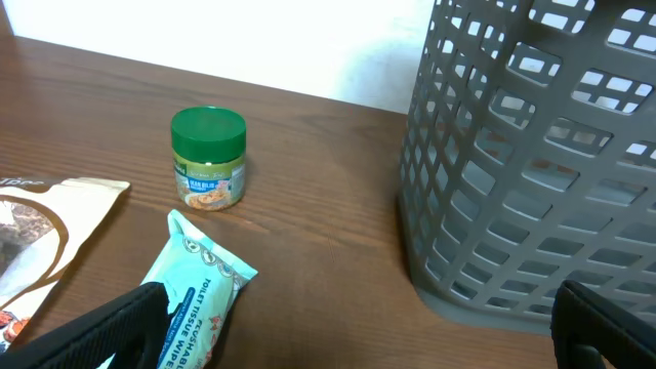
Query: Is distance camera to the surface at (36, 197) smaller than 19 centimetres? Yes or no?
Result: no
Query: Estimate how far from the lens the teal plastic wipes packet is. Use a full sentence.
Result: The camera is 21.5 centimetres from the teal plastic wipes packet.
Query: Point to the small green-lidded jar, then give the depth in centimeters.
Result: (210, 159), 29.2 centimetres
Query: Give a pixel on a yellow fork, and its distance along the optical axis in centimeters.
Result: This photo doesn't show any yellow fork.
